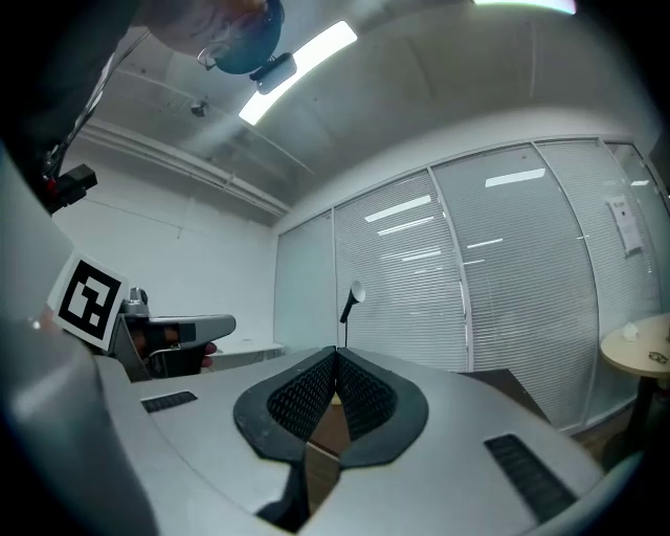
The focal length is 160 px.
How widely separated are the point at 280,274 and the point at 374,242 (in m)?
1.371

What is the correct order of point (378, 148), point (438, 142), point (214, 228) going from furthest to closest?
point (214, 228)
point (378, 148)
point (438, 142)

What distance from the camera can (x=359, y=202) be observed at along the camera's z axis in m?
1.587

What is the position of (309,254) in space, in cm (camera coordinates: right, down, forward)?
(-31.5, -15.2, 185.3)

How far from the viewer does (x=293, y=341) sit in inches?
68.61

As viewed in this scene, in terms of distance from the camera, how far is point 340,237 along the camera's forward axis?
1.636 m

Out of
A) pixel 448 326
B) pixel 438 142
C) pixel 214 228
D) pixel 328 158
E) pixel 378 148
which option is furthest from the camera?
pixel 328 158

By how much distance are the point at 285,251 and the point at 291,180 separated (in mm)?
1262

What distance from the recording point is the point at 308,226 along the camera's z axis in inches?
77.93

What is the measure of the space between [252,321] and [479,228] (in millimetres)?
2505

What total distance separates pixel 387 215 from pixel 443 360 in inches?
49.13

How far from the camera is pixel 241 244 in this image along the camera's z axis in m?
2.004

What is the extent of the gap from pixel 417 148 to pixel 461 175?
0.557 metres

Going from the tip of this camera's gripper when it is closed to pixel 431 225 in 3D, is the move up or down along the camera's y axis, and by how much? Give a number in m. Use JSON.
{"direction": "up", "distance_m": 0.383}

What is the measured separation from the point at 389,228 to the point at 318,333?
1232 mm

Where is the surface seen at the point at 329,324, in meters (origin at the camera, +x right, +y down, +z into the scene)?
(-0.065, 0.555, 1.506)

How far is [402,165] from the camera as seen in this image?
133.7 centimetres

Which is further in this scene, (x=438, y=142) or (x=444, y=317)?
(x=438, y=142)

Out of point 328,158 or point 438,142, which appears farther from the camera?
point 328,158

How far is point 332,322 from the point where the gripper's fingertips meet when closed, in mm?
1463

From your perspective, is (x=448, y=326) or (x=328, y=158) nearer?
(x=448, y=326)

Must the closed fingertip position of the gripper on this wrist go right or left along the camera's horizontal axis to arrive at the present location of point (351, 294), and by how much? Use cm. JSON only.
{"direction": "right", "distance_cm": 10.7}

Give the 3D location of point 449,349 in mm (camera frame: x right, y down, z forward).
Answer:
(769, 551, 865)

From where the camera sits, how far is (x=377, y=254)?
1351 millimetres

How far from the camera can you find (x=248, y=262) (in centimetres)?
202.5

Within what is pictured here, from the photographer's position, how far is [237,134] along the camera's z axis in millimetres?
1589

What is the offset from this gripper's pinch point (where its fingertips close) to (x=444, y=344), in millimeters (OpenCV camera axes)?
(747, 475, 787)
